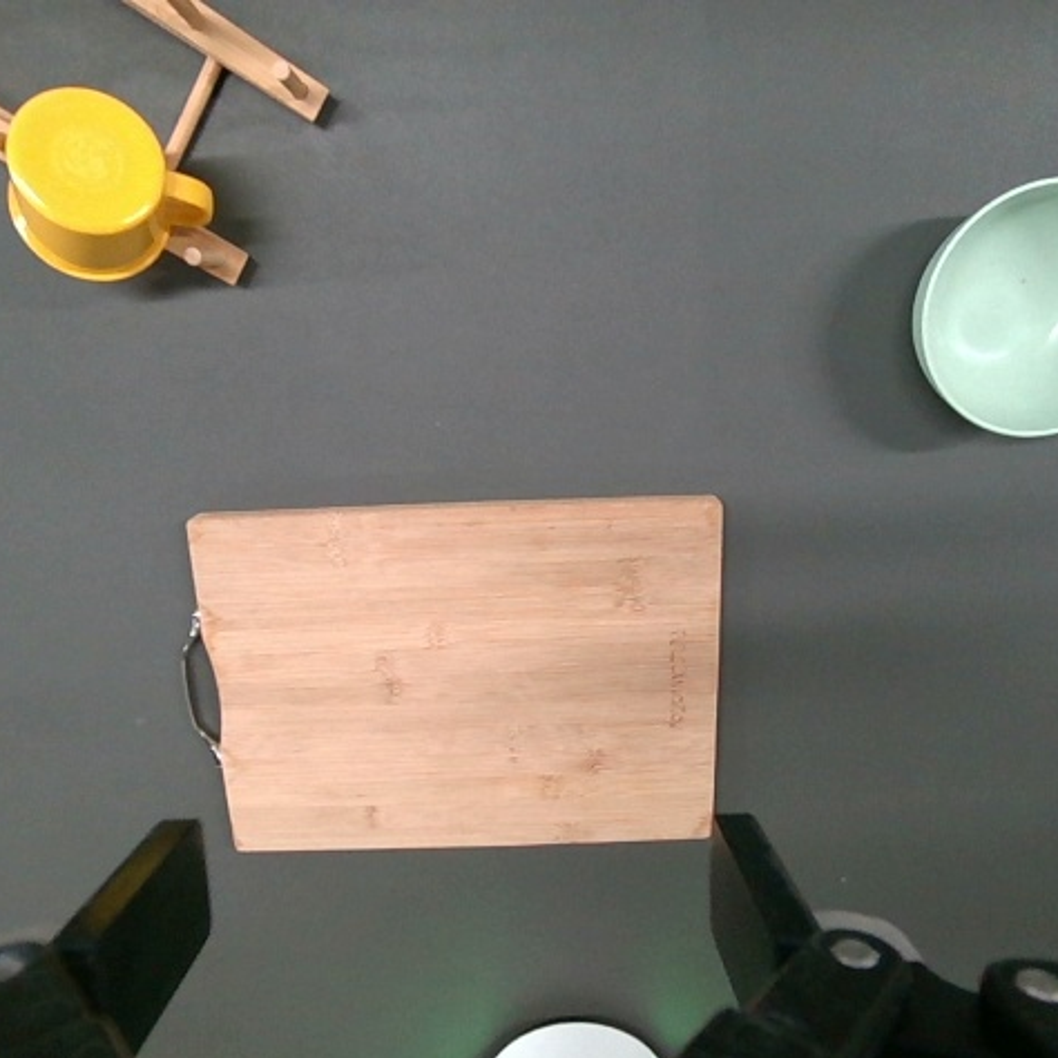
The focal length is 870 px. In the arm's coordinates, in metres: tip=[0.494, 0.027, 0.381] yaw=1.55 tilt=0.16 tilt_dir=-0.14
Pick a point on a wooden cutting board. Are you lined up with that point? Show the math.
Wooden cutting board: pixel (481, 670)
Spot straight below the gripper: (510, 493)
Offset right in the image ≈ -0.022 m
Offset up in the image ≈ -0.114 m
Image right, in the arm's axes = (cos(yaw), sin(yaw)) = (cos(1.55), sin(1.55)) = (0.021, 1.000)
Image up, in the arm's axes = (-sin(yaw), cos(yaw)) = (-1.000, 0.021)
Move = offset right × image right + offset up × image up = -0.022 × (0.021, 1.000) + (-0.114) × (-1.000, 0.021) = (0.114, -0.024) m
Goal = tip + move = (0.494, 0.027) + (0.114, -0.024) = (0.608, 0.003) m
Distance to move = √(0.114² + (-0.024)²) = 0.116 m
Lined up (within 0.02 m)? 0.116 ≥ 0.02, so no
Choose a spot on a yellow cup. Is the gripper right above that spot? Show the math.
Yellow cup: pixel (94, 195)
Spot straight below the gripper: (510, 493)
Offset right in the image ≈ -0.185 m
Offset up in the image ≈ 0.163 m
Image right, in the arm's axes = (cos(yaw), sin(yaw)) = (cos(1.55), sin(1.55)) = (0.021, 1.000)
Image up, in the arm's axes = (-sin(yaw), cos(yaw)) = (-1.000, 0.021)
Move = offset right × image right + offset up × image up = -0.185 × (0.021, 1.000) + 0.163 × (-1.000, 0.021) = (-0.167, -0.182) m
Goal = tip + move = (0.494, 0.027) + (-0.167, -0.182) = (0.327, -0.155) m
Distance to move = √((-0.167)² + (-0.182)²) = 0.247 m
Lined up (within 0.02 m)? 0.247 ≥ 0.02, so no
